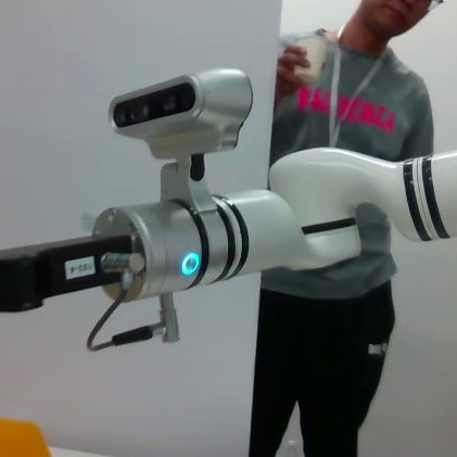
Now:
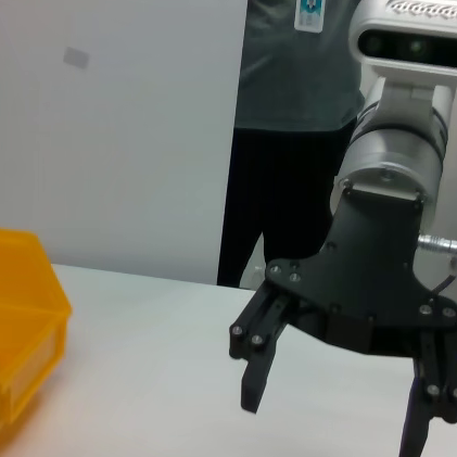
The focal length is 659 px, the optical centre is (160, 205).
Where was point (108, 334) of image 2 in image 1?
out of view
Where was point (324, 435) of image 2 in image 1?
out of view
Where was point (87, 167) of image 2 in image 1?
[103, 337]
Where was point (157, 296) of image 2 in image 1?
out of view
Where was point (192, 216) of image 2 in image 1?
[216, 393]
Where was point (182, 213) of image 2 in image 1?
[206, 389]
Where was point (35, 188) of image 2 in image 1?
[47, 360]
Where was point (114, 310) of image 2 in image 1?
out of view
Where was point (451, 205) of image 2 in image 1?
out of view
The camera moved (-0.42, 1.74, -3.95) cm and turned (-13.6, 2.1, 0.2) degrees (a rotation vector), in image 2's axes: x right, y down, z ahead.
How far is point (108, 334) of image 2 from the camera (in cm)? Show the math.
Match in image 1: out of view, so can't triangulate
Estimated depth ≈ 63.3 cm
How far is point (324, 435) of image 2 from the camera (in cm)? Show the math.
Match in image 1: out of view, so can't triangulate
Estimated depth ≈ 49.1 cm
